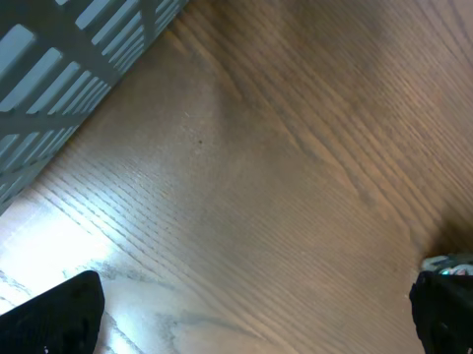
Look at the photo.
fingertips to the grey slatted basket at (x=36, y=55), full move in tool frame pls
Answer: 75mm to the left, 62mm up, 47mm forward
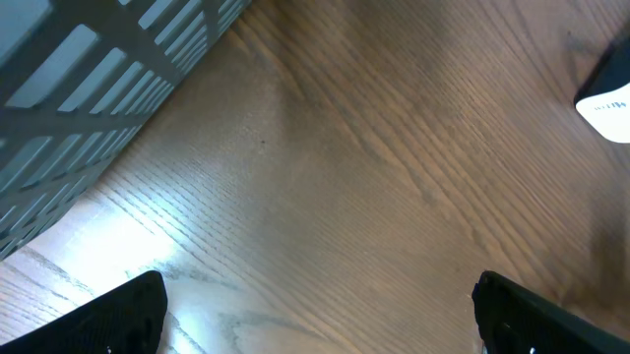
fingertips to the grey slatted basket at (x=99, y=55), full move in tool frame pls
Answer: 75mm to the left, 62mm up, 47mm forward
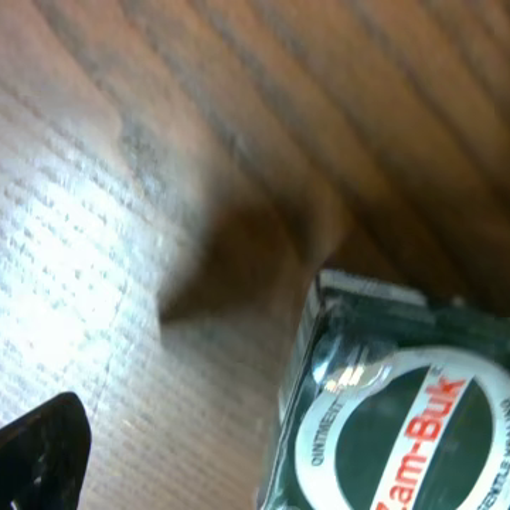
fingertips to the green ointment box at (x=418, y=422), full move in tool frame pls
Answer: 24mm to the right, 3mm down, 3mm forward
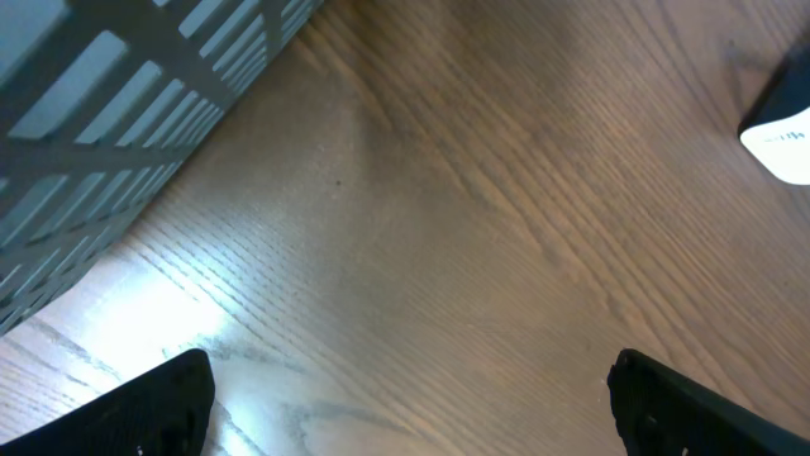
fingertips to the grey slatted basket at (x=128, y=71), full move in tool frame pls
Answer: 75mm to the left, 62mm up, 47mm forward
